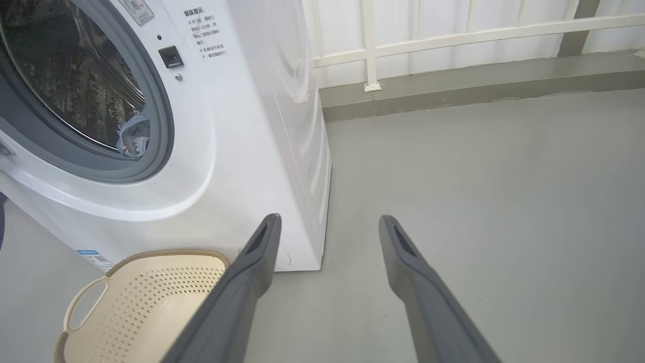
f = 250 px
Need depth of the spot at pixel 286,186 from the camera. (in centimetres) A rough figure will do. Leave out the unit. 36
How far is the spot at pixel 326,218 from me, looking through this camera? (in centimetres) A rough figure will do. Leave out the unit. 62
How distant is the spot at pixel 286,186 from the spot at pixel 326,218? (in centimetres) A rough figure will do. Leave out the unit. 28
